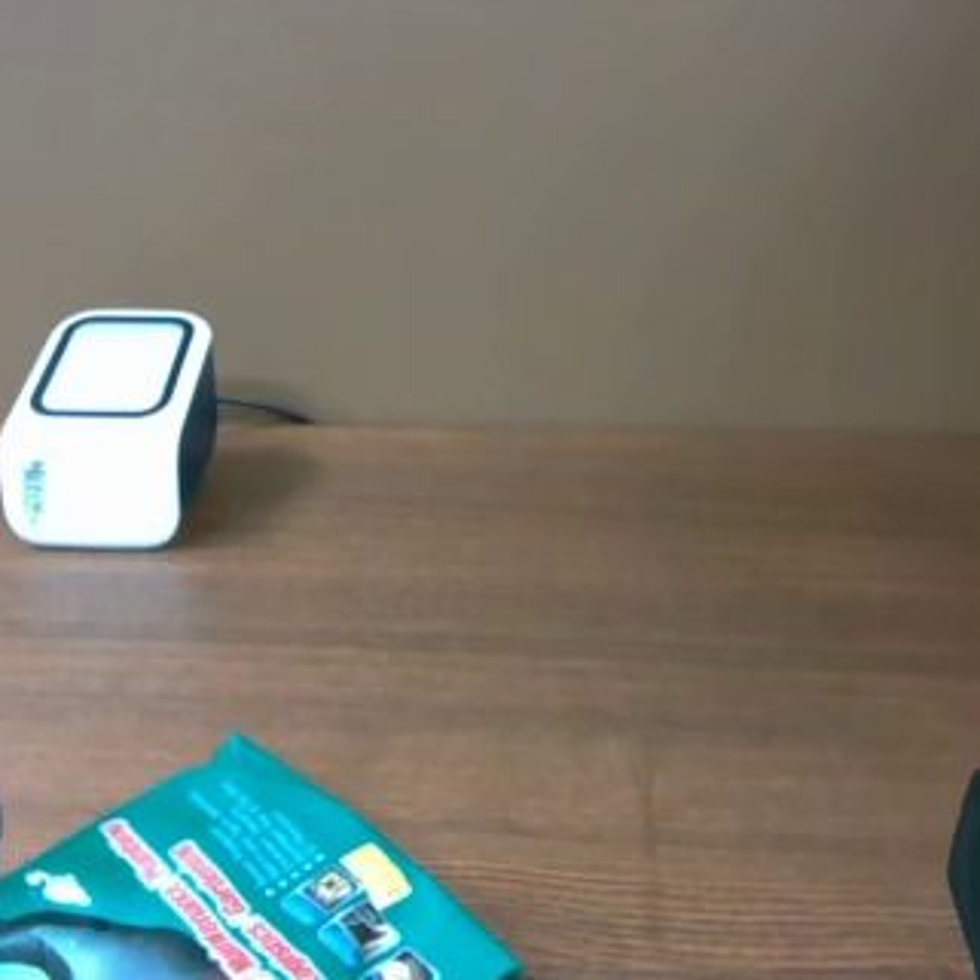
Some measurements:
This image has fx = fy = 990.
1. The packet @ (230, 896): lateral and vertical shift needed to align the TCP, in millimetres?
71 mm left and 162 mm down
2. How far is the packet @ (230, 896) in front of your fingers, counting only the direction they point, in millimetres?
132 mm
